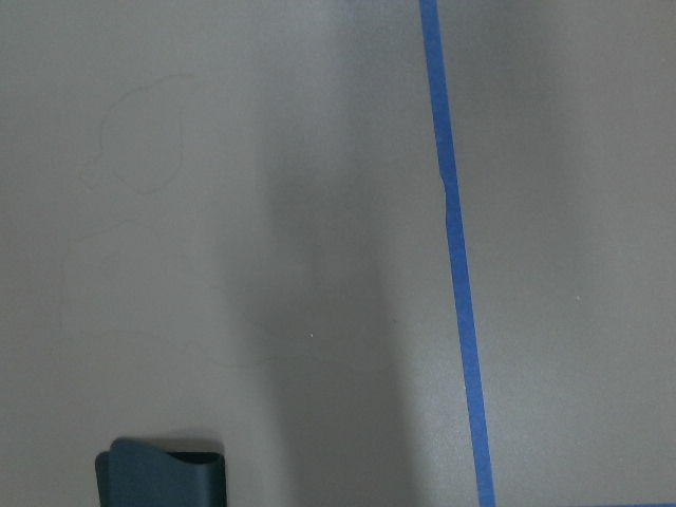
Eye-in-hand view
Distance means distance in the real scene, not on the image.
| d(point x=424, y=354, point x=662, y=187) | 17 cm |
| sensor-to-point x=394, y=452 distance | 32 cm |
| depth to point x=424, y=354 | 31 cm |
